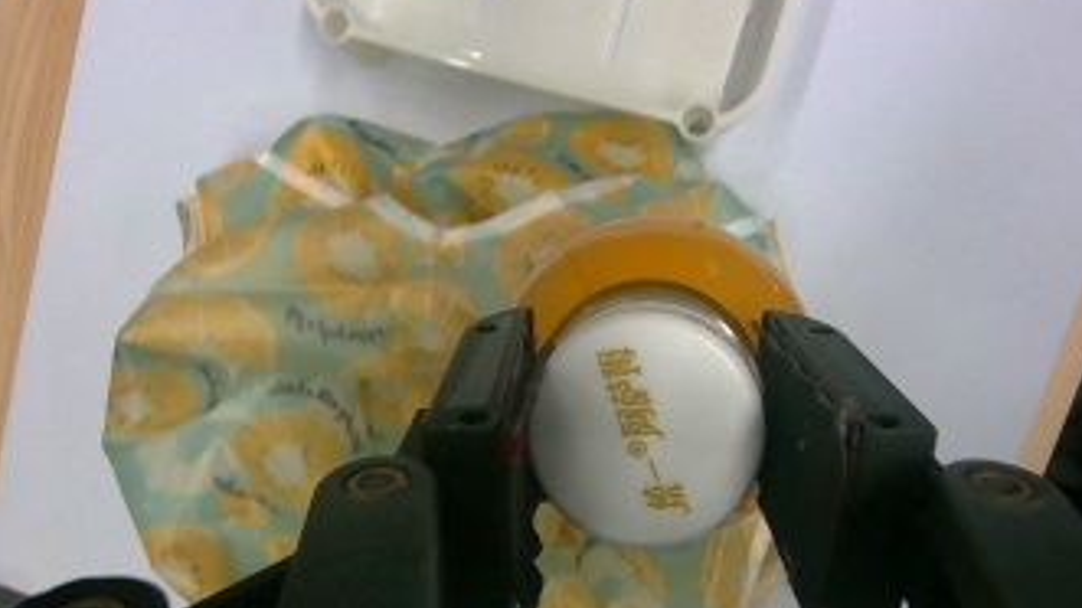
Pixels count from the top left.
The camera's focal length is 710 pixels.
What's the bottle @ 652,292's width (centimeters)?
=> 3.0 cm.
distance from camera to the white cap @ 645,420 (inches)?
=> 3.7 in.
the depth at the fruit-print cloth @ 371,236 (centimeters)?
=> 26.3 cm.
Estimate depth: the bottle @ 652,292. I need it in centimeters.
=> 9.9 cm.
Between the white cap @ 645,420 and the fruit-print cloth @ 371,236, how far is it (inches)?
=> 7.7 in.
